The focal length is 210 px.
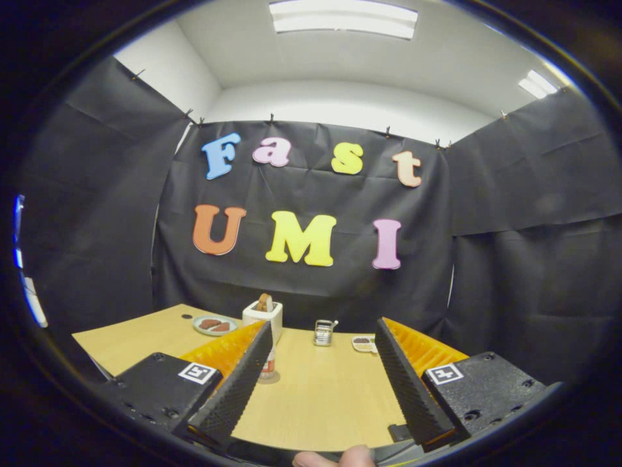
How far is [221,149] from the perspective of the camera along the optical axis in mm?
1335

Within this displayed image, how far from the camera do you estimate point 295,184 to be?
1.222m

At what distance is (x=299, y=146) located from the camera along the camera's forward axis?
1.305m

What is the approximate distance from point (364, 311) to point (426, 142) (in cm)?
140.4

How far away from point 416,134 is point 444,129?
34.1 cm

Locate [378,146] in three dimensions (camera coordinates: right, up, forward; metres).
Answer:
(0.453, 0.687, 1.296)

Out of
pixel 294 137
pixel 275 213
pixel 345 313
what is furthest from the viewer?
pixel 294 137

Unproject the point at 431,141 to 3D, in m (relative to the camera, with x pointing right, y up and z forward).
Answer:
(0.907, 0.828, 1.305)

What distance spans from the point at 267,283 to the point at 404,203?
3.055ft

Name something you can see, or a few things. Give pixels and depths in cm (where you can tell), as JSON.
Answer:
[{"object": "small dish", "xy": [363, 343], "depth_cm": 74.1}, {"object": "white box", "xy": [256, 316], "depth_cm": 67.5}, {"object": "small bottle", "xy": [269, 367]}, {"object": "wooden table", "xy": [324, 396], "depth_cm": 40.1}, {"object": "small clear cup", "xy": [324, 333]}]

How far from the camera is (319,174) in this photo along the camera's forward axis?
1.238 meters

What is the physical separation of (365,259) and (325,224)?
30.3 centimetres

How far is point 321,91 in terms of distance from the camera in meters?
1.521

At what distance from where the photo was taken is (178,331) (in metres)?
0.684

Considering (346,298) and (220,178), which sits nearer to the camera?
(346,298)

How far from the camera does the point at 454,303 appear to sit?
93.7 cm

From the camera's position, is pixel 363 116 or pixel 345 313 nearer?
pixel 345 313

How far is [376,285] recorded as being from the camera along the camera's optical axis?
1.040 m
